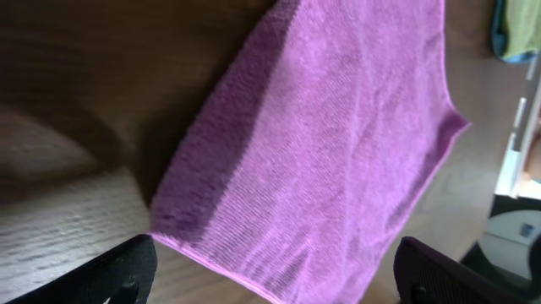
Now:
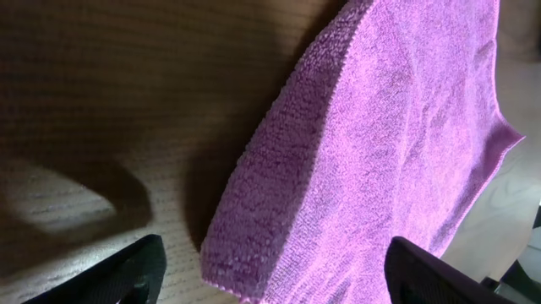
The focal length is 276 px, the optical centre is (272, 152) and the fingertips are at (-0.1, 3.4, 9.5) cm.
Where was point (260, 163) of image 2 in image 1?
[208, 130]
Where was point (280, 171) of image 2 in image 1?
[225, 138]
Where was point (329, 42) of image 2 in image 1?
[272, 21]
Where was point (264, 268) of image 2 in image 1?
[203, 217]
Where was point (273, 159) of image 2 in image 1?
[219, 126]
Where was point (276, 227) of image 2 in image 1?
[216, 182]
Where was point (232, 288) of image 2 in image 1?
[173, 234]
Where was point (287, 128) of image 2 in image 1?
[233, 99]
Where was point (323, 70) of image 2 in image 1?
[267, 47]
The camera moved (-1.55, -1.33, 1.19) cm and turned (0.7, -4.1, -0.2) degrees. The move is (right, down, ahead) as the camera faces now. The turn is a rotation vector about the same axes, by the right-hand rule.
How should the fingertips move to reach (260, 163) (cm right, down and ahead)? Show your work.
In image 1: (208, 130)
Lens distortion: small
Corrected for the turn = (208, 130) rotated by (-0.7, 4.1, 0.2) degrees = (229, 133)
Shift in x = 229 - 260 = -31 px
Pixels from centre = 229 - 272 = -43 px
Depth = (focal length · move right - pixels from centre · move ahead) / shift = (276 · (-1.55) - (-43) · 1.19) / (-31) = (-427.8 - (-51.17)) / (-31) = -376.63 / (-31) = 12.1 cm
Right of the camera = (x - centre x) · depth / focal length = (260 - 272) · 12.1 / 276 = -0.5 cm
Down from the camera = (y - centre y) · depth / focal length = (163 - 152) · 12.1 / 276 = 0.5 cm
Offset = (right, down, depth) - fingertips = (-0.5, 0.5, 12.1) - (-0.1, 3.4, 9.5) = (-0.4, -2.9, 2.6) cm
Is that point where the fingertips would close? no
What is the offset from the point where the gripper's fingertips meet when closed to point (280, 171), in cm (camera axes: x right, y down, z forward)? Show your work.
In image 1: (225, 138)
Lens distortion: small
Corrected for the turn = (225, 138) rotated by (-0.7, 4.1, 0.2) degrees = (245, 141)
Shift in x = 245 - 280 = -35 px
Pixels from centre = 245 - 272 = -27 px
Depth = (focal length · move right - pixels from centre · move ahead) / shift = (276 · (-1.55) - (-27) · 1.19) / (-35) = (-427.8 - (-32.13)) / (-35) = -395.67 / (-35) = 11.3 cm
Right of the camera = (x - centre x) · depth / focal length = (280 - 272) · 11.3 / 276 = 0.3 cm
Down from the camera = (y - centre y) · depth / focal length = (171 - 152) · 11.3 / 276 = 0.8 cm
Offset = (right, down, depth) - fingertips = (0.3, 0.8, 11.3) - (-0.1, 3.4, 9.5) = (0.4, -2.6, 1.8) cm
Is that point where the fingertips would close? no
